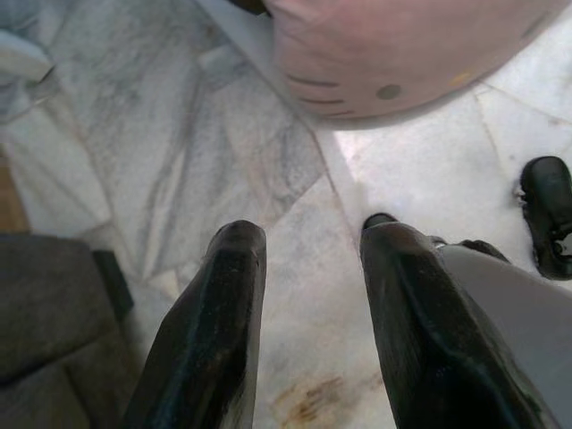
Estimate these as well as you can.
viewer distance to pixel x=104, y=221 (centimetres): 74.4
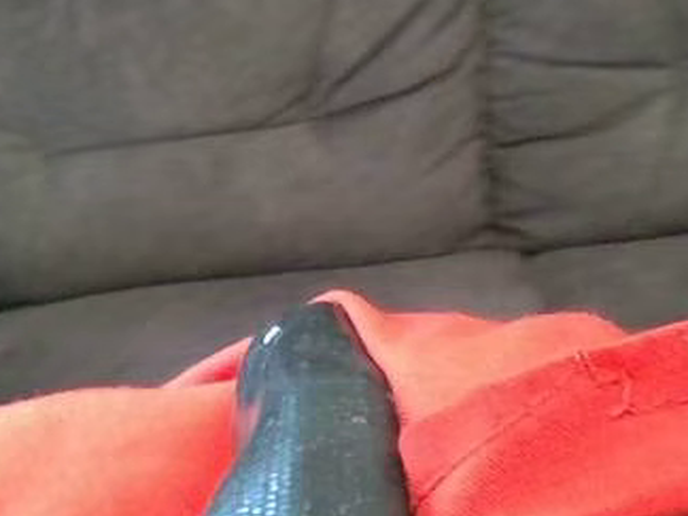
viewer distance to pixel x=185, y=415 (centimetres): 9.4
